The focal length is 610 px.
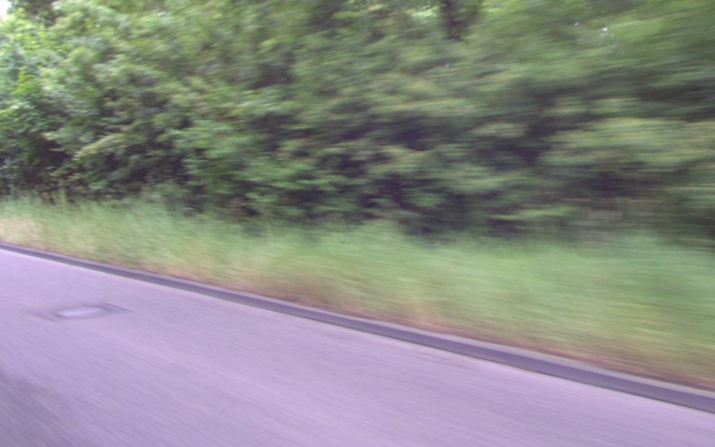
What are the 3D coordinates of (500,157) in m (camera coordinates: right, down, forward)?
(1.98, -0.89, 8.29)

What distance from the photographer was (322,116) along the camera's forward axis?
8.81 m

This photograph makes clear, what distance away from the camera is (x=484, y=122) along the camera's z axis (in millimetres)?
7737

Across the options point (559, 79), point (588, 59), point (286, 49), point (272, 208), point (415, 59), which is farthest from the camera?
point (286, 49)

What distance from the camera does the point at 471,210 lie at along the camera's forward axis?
26.8 feet

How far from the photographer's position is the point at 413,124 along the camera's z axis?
328 inches

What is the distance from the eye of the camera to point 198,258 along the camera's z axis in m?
9.28

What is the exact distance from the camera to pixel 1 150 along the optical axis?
21.5m

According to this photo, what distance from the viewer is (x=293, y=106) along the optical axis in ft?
32.4

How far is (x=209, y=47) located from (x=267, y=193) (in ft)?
11.9

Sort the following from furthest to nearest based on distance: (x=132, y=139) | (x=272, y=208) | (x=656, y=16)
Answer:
(x=132, y=139) > (x=272, y=208) > (x=656, y=16)

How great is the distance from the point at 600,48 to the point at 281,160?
18.2 feet

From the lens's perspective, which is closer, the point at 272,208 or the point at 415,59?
the point at 415,59

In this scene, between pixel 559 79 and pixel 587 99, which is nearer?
pixel 587 99

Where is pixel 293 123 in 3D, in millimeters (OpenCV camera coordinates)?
(-1082, -1685, 10696)

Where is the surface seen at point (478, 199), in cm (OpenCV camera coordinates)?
(168, -32, 837)

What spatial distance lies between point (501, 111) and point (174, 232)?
560 cm

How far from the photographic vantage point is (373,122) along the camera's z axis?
28.6 ft

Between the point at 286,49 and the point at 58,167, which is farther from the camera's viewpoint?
the point at 58,167

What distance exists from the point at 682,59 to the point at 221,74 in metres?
8.10

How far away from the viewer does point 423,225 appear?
8.62 m

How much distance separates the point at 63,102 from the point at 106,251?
709 cm

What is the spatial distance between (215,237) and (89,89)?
8073 mm
